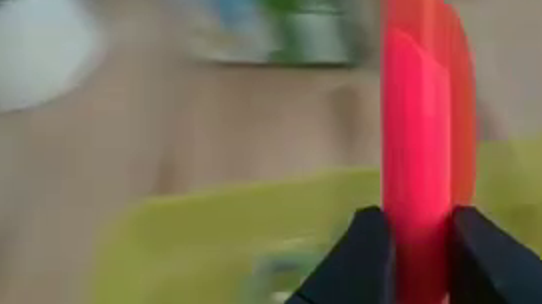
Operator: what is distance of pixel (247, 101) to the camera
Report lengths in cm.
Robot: Maybe 40.3cm.
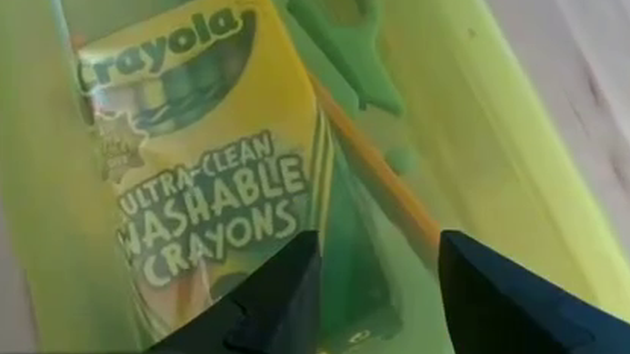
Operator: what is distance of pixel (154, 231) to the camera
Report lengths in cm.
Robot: Maybe 15.3cm.
